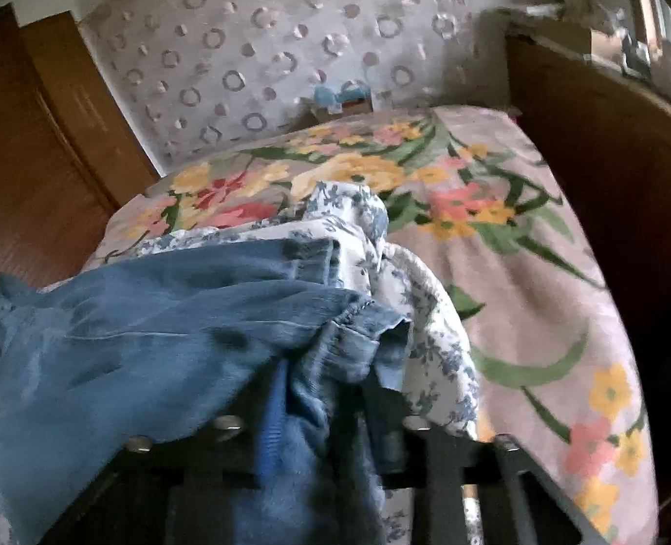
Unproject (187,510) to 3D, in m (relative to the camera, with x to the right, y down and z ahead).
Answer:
(-0.032, 0.051, 0.044)

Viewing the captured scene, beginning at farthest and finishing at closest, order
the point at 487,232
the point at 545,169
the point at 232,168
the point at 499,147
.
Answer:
the point at 232,168, the point at 499,147, the point at 545,169, the point at 487,232

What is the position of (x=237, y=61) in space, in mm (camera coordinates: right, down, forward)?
(-546, -1241, 1386)

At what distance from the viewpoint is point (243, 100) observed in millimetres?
1582

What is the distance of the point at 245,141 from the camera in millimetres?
1800

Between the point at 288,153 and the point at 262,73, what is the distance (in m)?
0.935

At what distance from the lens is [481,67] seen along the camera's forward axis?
4.230ft

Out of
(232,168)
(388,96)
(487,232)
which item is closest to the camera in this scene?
(487,232)

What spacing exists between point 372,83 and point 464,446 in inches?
71.66

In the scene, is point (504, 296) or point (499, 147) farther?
point (499, 147)

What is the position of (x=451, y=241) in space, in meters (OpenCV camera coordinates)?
(0.213, -0.058, 0.530)

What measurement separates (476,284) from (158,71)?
2066 mm

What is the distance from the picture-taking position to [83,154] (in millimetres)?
862

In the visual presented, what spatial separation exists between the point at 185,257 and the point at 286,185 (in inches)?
23.61

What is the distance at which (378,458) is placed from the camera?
69 mm

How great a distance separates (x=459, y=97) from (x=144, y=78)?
1.950 m

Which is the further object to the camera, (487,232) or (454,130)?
(454,130)

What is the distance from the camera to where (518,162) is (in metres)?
0.651

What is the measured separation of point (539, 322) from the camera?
1.228ft

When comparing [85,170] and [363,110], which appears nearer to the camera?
[85,170]

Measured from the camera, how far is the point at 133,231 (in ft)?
2.846

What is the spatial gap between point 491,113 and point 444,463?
1.179m

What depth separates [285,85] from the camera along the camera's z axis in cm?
152.4
